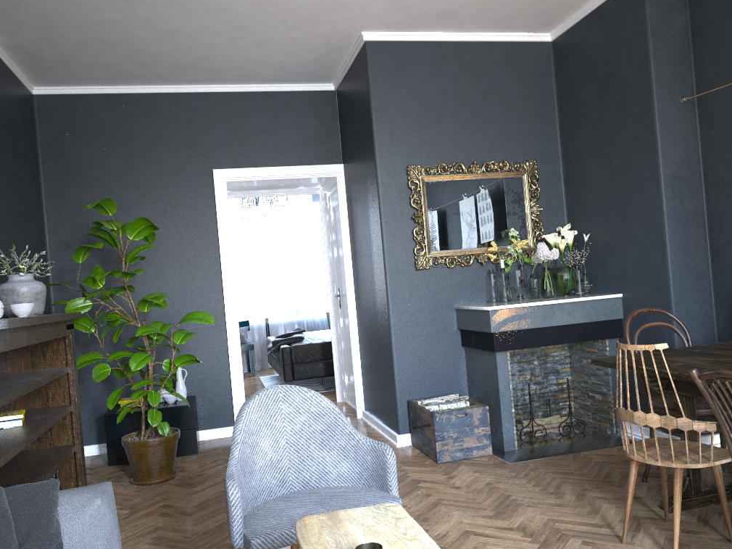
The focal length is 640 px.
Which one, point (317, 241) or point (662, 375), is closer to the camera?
point (662, 375)

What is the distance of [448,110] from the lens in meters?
4.82

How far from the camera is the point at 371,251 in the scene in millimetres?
5013

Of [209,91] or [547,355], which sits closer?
[547,355]

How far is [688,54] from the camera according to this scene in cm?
403

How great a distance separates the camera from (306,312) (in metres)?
10.2

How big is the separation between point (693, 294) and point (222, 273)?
3574mm

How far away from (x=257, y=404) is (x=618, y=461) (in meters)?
2.44

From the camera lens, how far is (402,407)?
4659 mm

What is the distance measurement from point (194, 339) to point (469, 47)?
3.23 metres

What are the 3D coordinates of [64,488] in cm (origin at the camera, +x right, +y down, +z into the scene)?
(-183, 130, 388)

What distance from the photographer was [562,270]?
467 centimetres

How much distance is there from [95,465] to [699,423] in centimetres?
417

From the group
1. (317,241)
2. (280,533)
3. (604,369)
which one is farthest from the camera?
(317,241)

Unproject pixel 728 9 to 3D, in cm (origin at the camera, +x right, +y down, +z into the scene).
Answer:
(210, -153, 374)

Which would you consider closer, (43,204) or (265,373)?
(43,204)

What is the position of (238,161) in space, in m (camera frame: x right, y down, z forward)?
(-1.10, -0.98, 5.58)

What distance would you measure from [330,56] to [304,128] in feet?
2.65

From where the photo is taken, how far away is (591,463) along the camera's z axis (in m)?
3.82

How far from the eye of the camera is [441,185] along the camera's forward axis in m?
4.77

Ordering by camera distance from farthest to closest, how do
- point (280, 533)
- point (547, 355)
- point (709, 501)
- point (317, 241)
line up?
1. point (317, 241)
2. point (547, 355)
3. point (709, 501)
4. point (280, 533)

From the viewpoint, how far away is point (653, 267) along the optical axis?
4087mm

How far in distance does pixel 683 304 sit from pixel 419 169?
1.99 m
